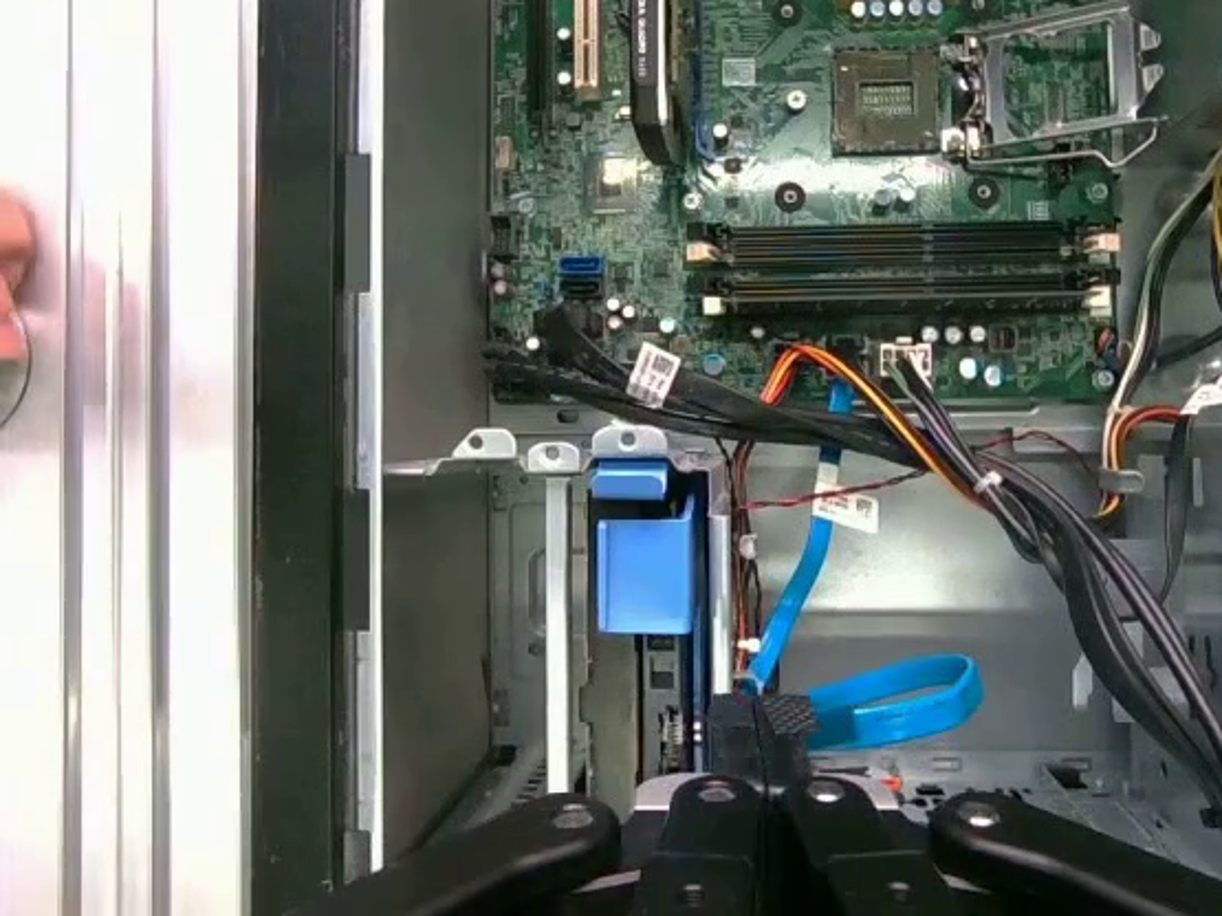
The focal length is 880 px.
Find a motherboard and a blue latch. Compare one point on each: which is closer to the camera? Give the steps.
Motherboard: pixel (776, 69), depth: about 34.6 cm
Blue latch: pixel (644, 551), depth: about 20.1 cm
Comparison: 20.1 < 34.6
Closer to the camera: blue latch
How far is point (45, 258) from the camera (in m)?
0.38
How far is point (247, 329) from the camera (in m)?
0.38
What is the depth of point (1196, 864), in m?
0.27
